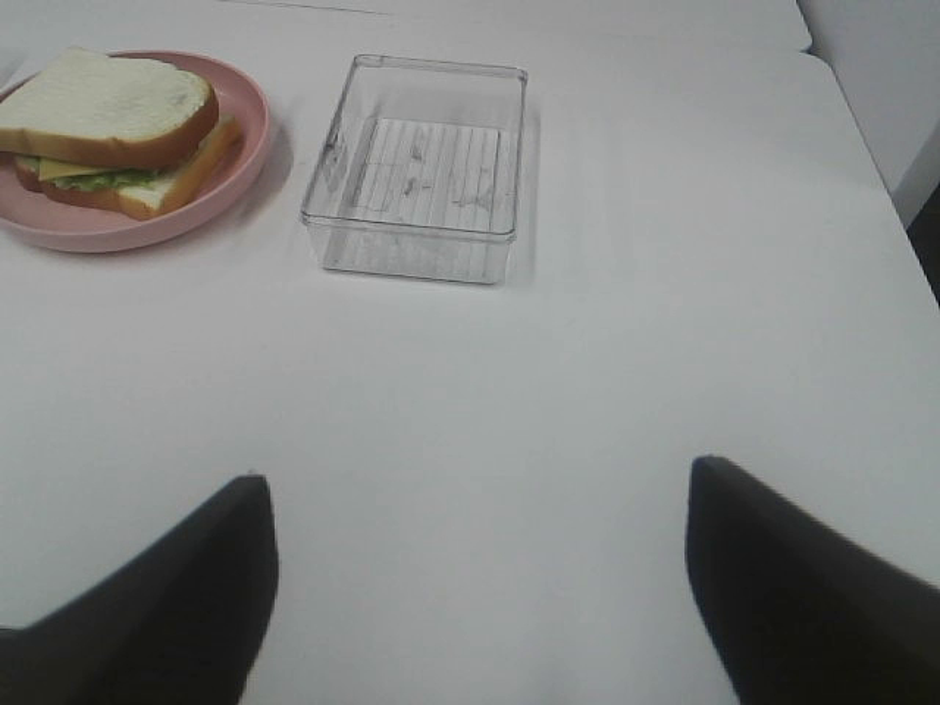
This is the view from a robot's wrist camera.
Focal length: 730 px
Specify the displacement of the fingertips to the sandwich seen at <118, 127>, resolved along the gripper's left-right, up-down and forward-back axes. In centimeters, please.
left by 21.5, up by 2.3, forward by 38.7

